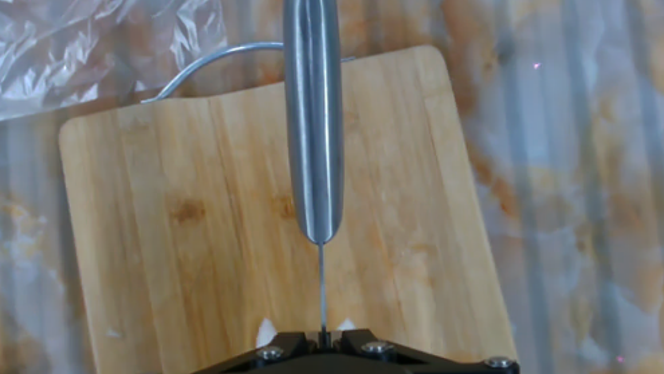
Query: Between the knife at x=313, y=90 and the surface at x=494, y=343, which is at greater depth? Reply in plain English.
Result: Looks like the surface at x=494, y=343.
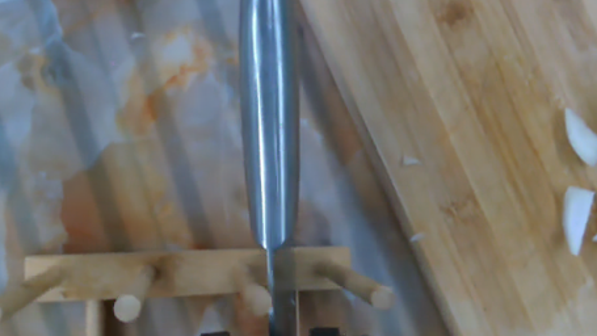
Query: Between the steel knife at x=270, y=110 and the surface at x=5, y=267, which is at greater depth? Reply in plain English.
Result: Looks like the surface at x=5, y=267.
